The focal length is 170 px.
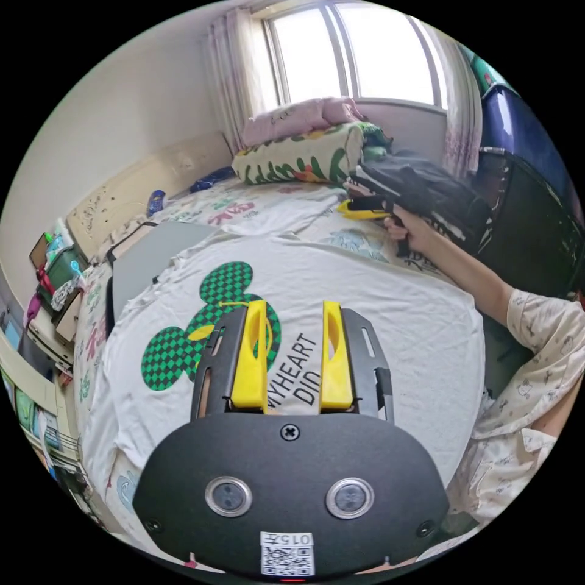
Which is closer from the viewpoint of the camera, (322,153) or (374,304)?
(374,304)

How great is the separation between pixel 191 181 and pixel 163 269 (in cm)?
211.3

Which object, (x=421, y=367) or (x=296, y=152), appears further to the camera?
(x=296, y=152)

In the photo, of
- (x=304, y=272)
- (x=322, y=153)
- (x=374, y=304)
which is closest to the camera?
(x=374, y=304)

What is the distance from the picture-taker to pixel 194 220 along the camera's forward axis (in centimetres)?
84.4

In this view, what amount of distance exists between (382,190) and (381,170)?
77 millimetres

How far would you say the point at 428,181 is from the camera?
1.231ft

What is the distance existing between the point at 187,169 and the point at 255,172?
145.5 centimetres

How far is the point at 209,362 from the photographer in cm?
7.3

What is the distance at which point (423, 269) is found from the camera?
37.6 cm

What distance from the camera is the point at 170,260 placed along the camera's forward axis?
1.700ft

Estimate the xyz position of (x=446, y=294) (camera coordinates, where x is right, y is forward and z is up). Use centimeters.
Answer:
(34.3, 29.9, 0.9)

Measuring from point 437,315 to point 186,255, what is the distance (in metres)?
0.745

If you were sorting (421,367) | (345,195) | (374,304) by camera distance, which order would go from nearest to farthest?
1. (421,367)
2. (374,304)
3. (345,195)

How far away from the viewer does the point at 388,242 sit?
46.5 centimetres

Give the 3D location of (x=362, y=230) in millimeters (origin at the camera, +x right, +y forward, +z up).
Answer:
(217, 515, 224)

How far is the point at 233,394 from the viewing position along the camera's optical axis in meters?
0.061

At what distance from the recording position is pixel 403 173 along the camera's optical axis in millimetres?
418

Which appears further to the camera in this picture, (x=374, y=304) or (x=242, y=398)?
(x=374, y=304)

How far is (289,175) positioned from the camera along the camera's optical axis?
0.985m

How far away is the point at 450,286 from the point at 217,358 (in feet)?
1.581

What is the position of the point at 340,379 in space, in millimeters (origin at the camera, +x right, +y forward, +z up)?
(19, 68, -35)

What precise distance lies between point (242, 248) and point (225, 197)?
909 millimetres
